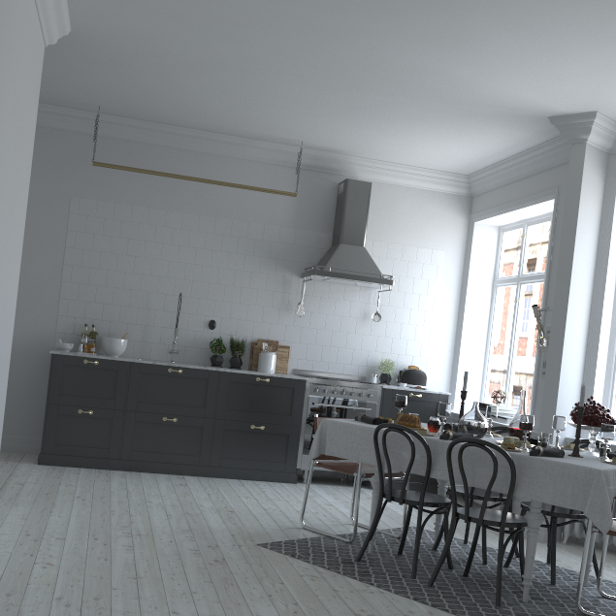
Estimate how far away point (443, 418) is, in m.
5.497
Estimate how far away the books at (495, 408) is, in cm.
838.1
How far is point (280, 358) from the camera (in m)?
8.840
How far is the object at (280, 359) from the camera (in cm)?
880.0
